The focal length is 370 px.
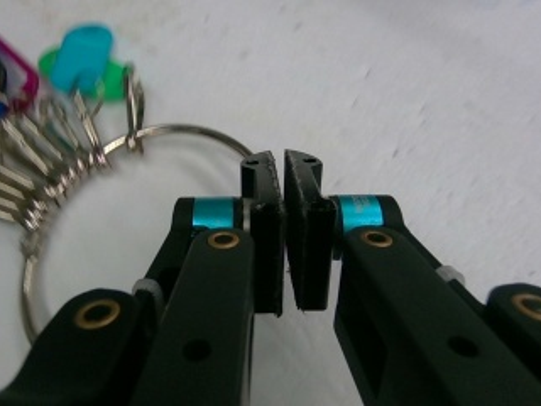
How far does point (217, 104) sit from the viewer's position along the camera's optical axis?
0.153 meters

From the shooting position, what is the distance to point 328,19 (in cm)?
18.1

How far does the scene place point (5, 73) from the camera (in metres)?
0.150

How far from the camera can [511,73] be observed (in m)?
0.169

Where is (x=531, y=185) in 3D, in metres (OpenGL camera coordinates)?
(0.097, 0.007, -0.142)

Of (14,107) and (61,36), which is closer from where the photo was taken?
(14,107)

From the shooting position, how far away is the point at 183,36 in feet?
0.560

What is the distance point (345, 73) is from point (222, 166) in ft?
0.236

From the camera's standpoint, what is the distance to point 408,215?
5.25 inches

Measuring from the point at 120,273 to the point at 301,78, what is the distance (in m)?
0.109

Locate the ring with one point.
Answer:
[180,127]

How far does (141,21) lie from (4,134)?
8.5cm

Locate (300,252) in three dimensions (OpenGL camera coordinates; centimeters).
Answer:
(0.7, -1.2, -8.9)

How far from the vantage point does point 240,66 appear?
0.163 metres

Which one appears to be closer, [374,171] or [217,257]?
[217,257]

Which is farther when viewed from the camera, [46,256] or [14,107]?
[14,107]

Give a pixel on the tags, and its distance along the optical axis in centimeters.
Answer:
(0, 68), 14.9 centimeters

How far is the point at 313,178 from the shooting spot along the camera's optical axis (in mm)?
97

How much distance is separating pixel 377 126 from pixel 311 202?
0.079 metres
